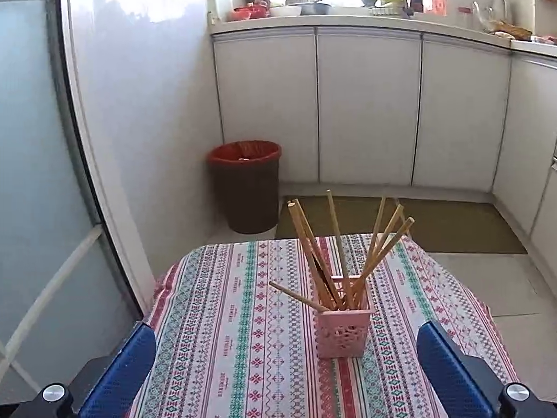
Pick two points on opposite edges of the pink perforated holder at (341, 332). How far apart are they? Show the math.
Actual span ≈ 7.4 cm
Edges: (314, 325), (369, 323)
Apparent span = √((369 − 314)² + (325 − 323)²) = 55 px
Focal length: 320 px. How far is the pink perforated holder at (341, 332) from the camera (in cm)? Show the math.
Depth = focal length × actual span ÷ apparent span = 320 × 7.4 ÷ 55 = 43.1 cm
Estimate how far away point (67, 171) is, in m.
0.370
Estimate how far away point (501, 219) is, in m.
1.213
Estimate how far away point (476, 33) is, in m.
0.903
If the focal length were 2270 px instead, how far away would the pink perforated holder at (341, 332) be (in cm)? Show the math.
Depth = focal length × actual span ÷ apparent span = 2270 × 7.4 ÷ 55 = 305.4 cm
